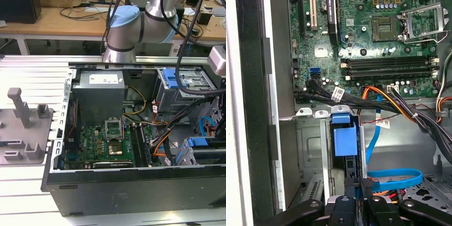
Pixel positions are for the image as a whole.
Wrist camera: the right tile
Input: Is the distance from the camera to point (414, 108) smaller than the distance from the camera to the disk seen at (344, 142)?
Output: no
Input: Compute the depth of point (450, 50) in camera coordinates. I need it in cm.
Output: 31.9 cm
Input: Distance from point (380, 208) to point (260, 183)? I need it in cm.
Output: 10.9 cm
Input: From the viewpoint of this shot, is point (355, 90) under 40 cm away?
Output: yes
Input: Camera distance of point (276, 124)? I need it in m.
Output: 0.167 m
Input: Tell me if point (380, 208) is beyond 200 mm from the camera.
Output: no
